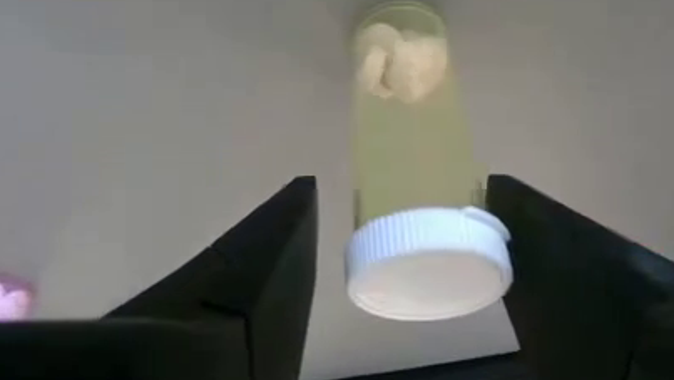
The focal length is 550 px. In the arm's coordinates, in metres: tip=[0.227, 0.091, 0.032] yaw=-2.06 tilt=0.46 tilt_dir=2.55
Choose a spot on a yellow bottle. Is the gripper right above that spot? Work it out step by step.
Yellow bottle: at (420, 193)
Where the gripper would land: (417, 209)
Offset right in the picture ≈ -0.001 m
Offset up in the picture ≈ 0.020 m
Picture right, in the arm's axes = (cos(yaw), sin(yaw)) = (cos(-2.06), sin(-2.06)) = (-0.470, -0.883)
Picture up, in the arm's axes = (-sin(yaw), cos(yaw)) = (0.883, -0.470)
Move = offset right × picture right + offset up × picture up = -0.001 × (-0.470, -0.883) + 0.020 × (0.883, -0.470) = (0.018, -0.009) m
Goal = tip + move = (0.227, 0.091) + (0.018, -0.009) = (0.245, 0.082) m
Distance to move = √(0.018² + (-0.009)²) = 0.02012 m
Lined up (within 0.02 m)? 0.02012 ≥ 0.02, so no
